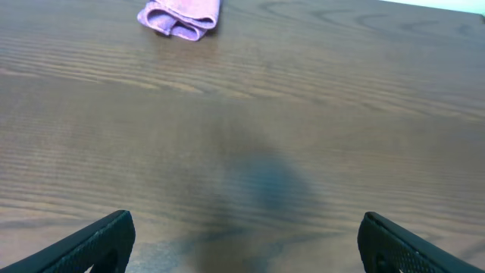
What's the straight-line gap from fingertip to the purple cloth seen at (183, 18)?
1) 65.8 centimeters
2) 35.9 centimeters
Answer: 2
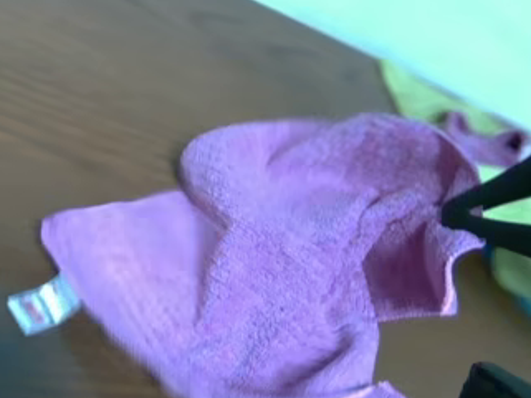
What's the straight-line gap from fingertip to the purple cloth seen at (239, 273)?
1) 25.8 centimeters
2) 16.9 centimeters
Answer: 1
